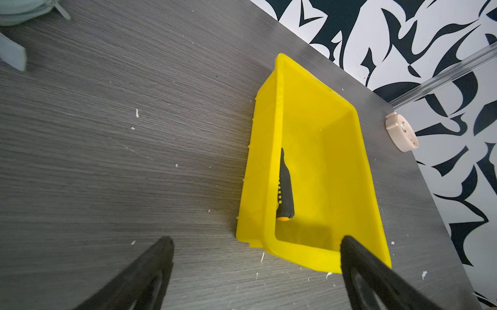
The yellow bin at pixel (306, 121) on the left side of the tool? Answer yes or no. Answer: no
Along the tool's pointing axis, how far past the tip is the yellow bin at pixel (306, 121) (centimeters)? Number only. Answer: 25.9
